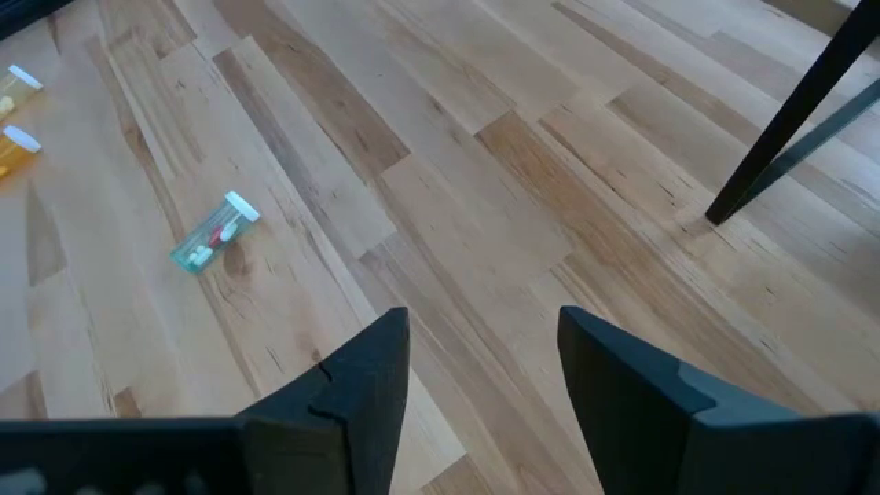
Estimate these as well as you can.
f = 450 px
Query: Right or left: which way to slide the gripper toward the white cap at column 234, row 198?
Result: left
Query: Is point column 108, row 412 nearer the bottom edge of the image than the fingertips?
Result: yes
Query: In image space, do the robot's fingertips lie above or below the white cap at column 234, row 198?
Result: below
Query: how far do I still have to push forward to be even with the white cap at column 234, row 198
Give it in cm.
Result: 22
